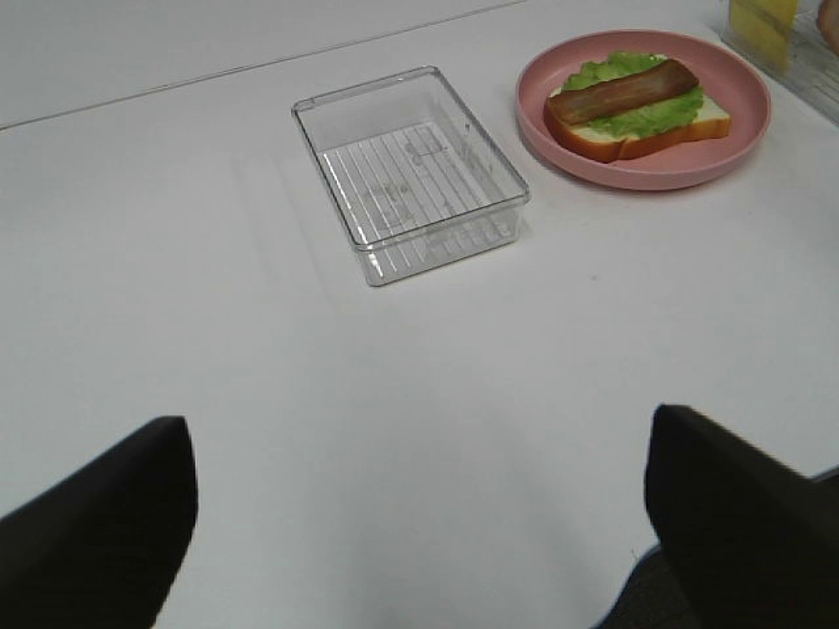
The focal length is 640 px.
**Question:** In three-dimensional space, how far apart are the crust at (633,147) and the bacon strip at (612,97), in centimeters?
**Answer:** 5.1 cm

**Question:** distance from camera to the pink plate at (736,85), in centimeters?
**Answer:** 57.0 cm

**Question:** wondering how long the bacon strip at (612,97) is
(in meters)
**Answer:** 0.127 m

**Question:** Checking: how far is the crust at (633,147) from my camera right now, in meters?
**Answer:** 0.528 m

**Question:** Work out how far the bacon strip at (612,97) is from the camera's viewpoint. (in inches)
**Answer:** 21.6 in

